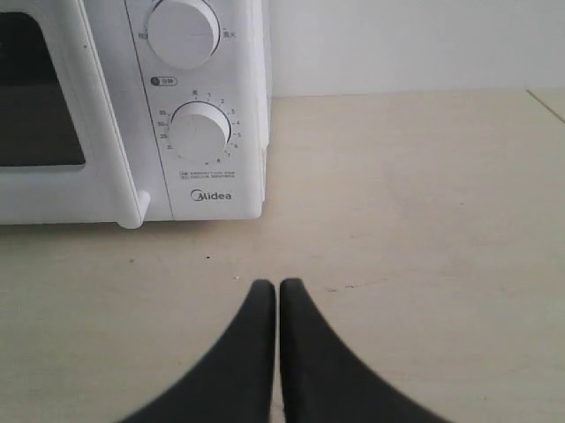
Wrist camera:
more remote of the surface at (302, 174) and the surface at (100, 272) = The surface at (302, 174).
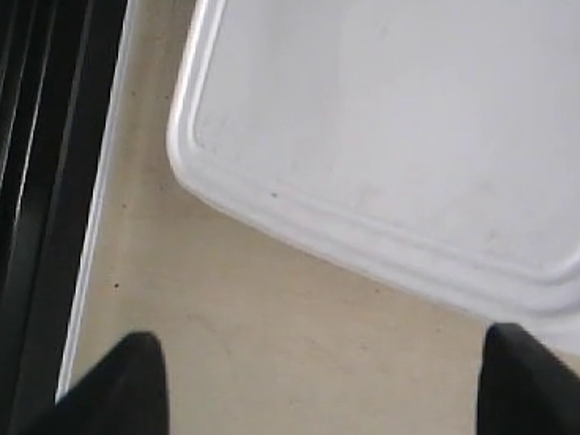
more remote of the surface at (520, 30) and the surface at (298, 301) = The surface at (298, 301).
